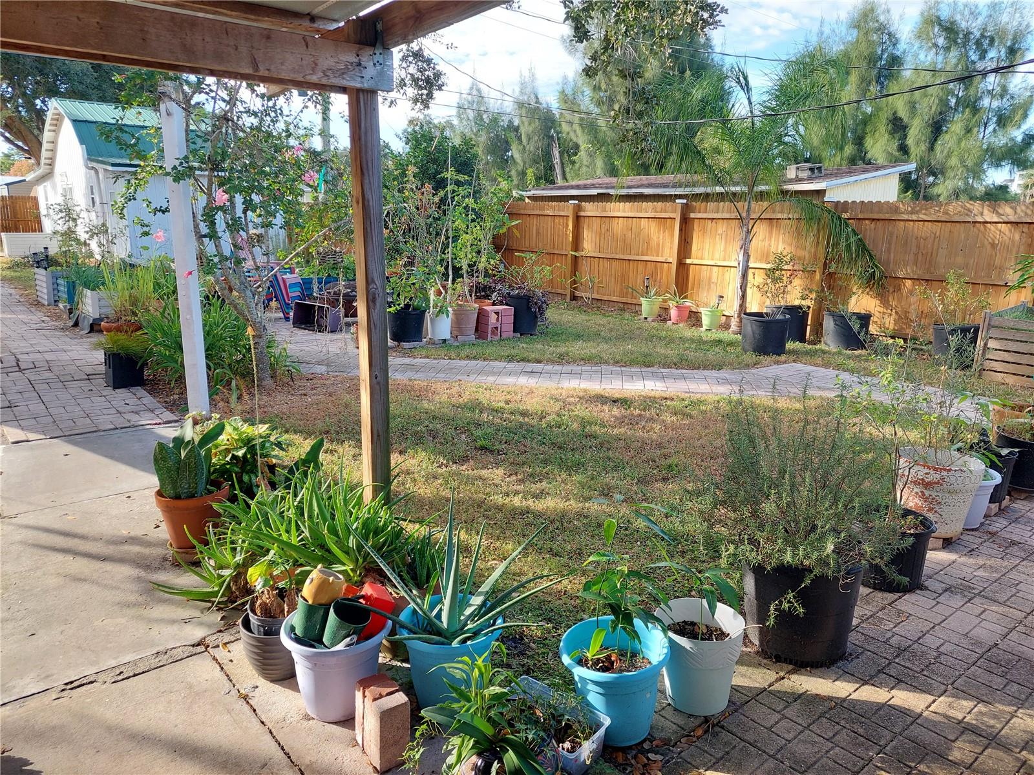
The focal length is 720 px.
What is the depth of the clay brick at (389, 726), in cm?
218.1
